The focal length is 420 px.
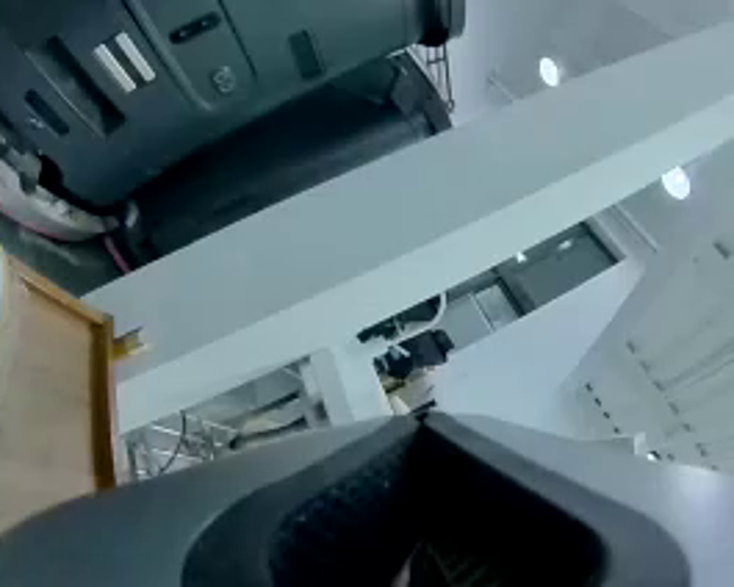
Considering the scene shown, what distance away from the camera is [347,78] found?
3.493ft

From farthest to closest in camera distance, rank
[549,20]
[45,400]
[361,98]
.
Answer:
[549,20]
[361,98]
[45,400]

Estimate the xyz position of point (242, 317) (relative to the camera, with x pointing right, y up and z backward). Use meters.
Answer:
(-0.214, -0.043, -0.718)

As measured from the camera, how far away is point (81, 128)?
2.064 feet

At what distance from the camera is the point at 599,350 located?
11.592ft

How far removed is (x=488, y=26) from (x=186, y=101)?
4.76 meters

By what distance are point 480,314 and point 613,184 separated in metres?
3.69

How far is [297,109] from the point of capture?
1.04 meters

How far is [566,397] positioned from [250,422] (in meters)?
3.35

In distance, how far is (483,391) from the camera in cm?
393.0

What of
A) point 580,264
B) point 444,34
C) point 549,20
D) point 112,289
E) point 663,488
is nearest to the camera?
point 663,488

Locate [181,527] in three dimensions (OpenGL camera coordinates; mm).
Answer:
(-33, -41, -68)

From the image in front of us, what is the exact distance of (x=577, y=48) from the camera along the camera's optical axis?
11.387 ft

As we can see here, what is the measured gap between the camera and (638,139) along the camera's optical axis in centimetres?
68.2

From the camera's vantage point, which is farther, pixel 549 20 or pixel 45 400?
pixel 549 20

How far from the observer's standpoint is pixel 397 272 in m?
0.73

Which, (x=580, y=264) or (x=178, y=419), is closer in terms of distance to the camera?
(x=178, y=419)

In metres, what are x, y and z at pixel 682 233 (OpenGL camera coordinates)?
(1.909, 0.307, -2.098)

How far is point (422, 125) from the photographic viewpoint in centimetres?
101.5

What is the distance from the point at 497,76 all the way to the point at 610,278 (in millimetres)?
2875

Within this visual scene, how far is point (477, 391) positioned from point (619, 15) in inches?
148.59

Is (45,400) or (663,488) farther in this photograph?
(45,400)

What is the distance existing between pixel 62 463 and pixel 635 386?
3.99 meters
